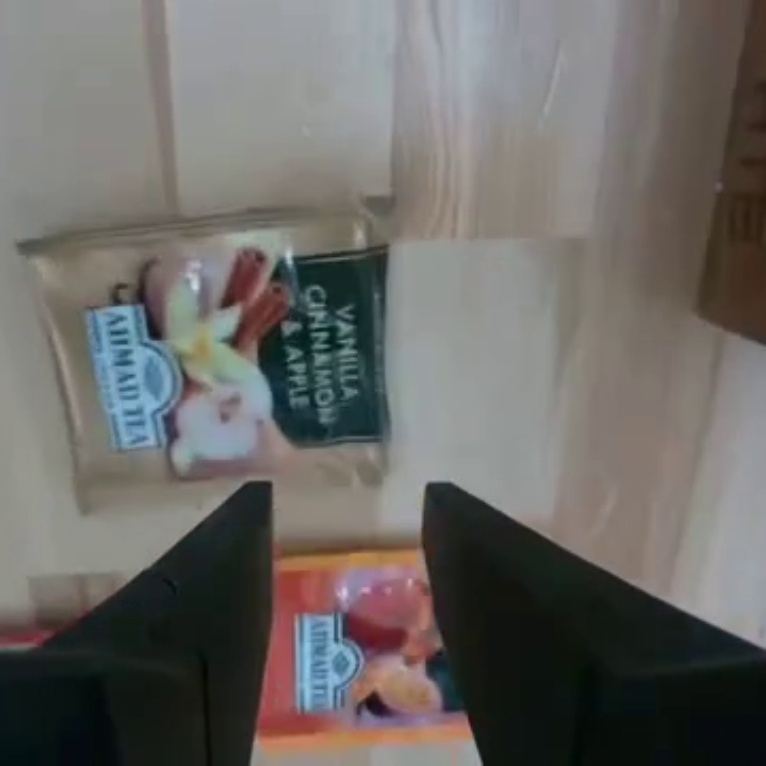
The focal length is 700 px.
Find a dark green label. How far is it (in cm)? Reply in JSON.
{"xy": [320, 354], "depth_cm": 15.0}
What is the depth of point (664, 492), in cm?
17.2
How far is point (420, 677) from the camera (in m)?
0.186
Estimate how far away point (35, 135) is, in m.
0.137
